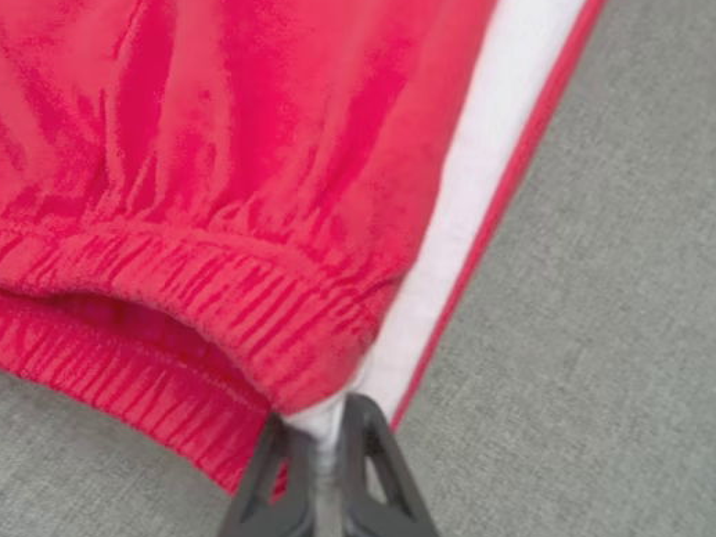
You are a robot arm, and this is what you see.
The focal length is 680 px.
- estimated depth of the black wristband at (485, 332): Not found.
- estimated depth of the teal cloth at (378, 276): Not in frame.
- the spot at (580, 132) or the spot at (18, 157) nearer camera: The spot at (18, 157).
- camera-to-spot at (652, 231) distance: 8.1 inches.
